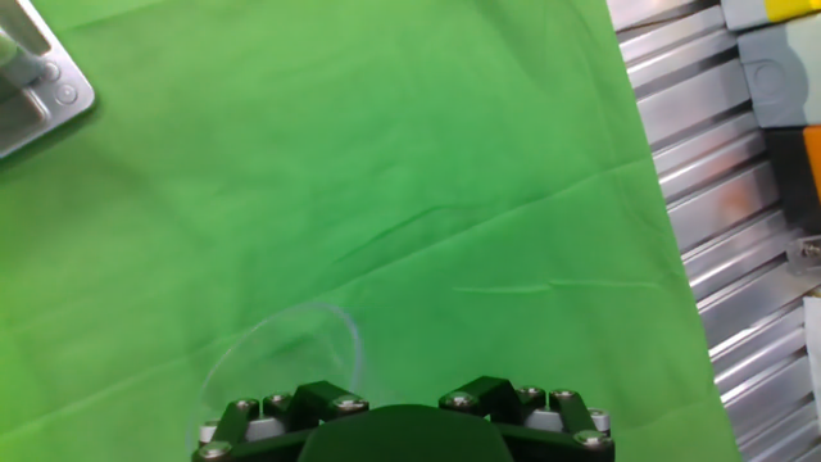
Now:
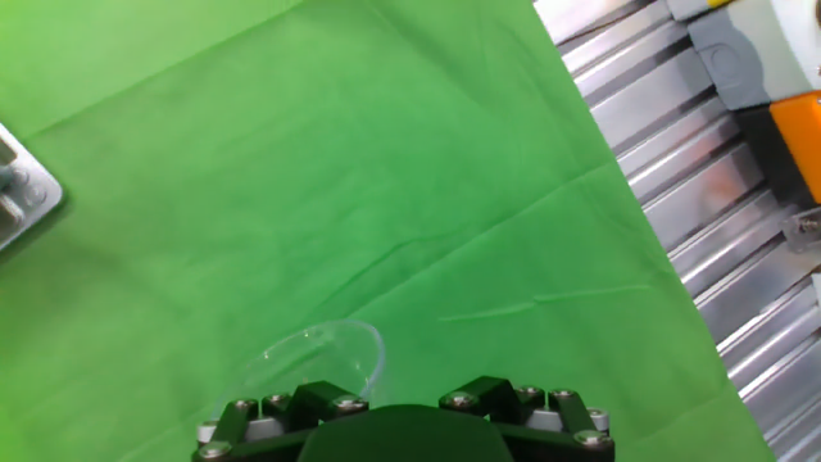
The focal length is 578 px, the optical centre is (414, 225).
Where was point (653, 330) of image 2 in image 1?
[655, 329]
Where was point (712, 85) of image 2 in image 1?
[749, 100]
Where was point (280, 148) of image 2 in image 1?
[326, 89]
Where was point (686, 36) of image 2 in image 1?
[734, 47]
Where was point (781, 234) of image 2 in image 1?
[784, 255]
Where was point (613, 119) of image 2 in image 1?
[651, 118]
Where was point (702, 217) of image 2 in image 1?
[717, 227]
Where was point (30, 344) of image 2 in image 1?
[35, 253]
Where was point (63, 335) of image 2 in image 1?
[72, 249]
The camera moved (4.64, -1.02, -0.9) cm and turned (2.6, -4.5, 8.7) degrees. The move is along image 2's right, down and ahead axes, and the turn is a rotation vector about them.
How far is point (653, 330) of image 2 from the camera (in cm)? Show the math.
Match in image 1: (655, 329)
Lens distortion: small
Corrected for the turn = (655, 329) rotated by (-2.6, 4.5, -8.7) degrees = (728, 318)
Disparity in x = 728 - 653 = 75 px
Pixels from centre = 728 - 414 = 314 px
Depth = (focal length * move right - pixels from centre * move ahead) / disparity = (578 * 4.64 - 314 * (-0.9)) / 75 = (2681.92 - (-282.6)) / 75 = 2964.52 / 75 = 39.5 cm
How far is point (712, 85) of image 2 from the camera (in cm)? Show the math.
Match in image 1: (749, 100)
Lens distortion: small
Corrected for the turn = (749, 100) rotated by (-2.6, 4.5, -8.7) degrees = (786, 67)
Disparity in x = 786 - 712 = 74 px
Pixels from centre = 786 - 414 = 372 px
Depth = (focal length * move right - pixels from centre * move ahead) / disparity = (578 * 4.64 - 372 * (-0.9)) / 74 = (2681.92 - (-334.8)) / 74 = 3016.72 / 74 = 40.8 cm
